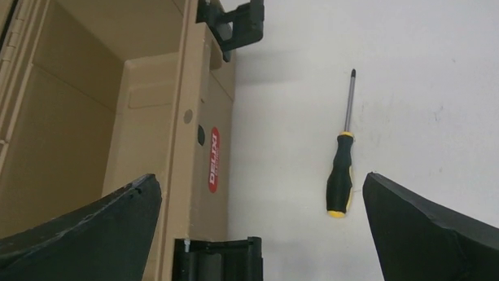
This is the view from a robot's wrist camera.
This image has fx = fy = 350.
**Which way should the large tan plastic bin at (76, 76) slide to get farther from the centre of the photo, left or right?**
Left.

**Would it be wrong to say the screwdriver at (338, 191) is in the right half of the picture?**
No.

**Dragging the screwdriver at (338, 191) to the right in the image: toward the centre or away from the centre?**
Away from the centre.

